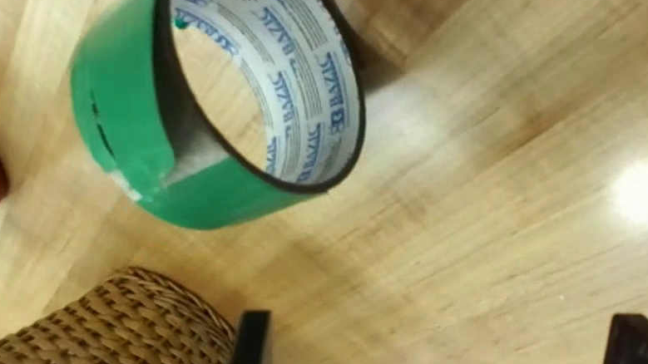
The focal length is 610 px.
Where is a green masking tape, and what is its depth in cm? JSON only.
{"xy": [158, 147], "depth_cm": 16.6}
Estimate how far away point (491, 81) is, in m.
0.21
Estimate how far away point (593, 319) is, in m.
0.25
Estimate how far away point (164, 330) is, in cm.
33.6
